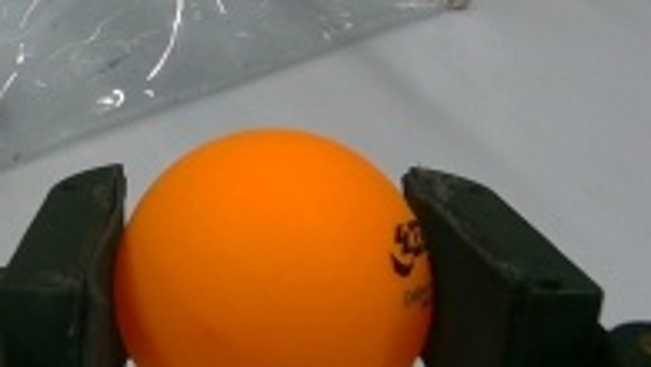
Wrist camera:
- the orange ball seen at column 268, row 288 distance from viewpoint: 6.7 cm
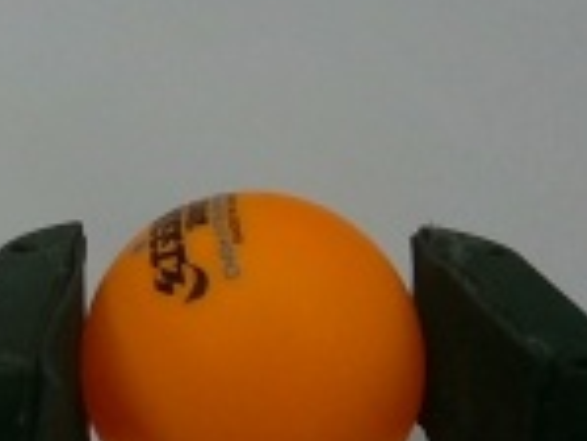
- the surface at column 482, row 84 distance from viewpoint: 23.4 cm
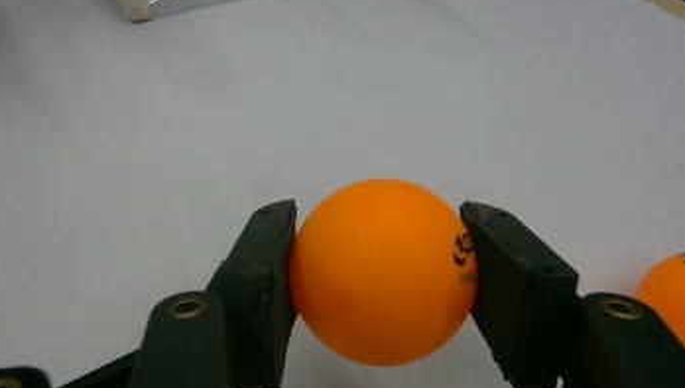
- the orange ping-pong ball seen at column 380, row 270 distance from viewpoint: 6.7 cm
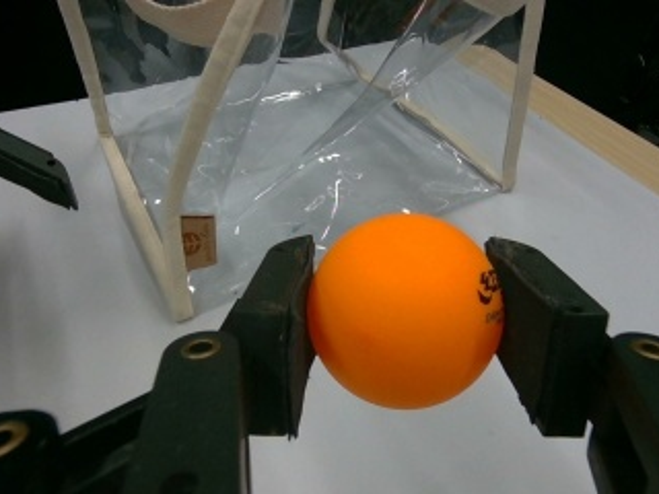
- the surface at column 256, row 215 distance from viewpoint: 31.3 cm
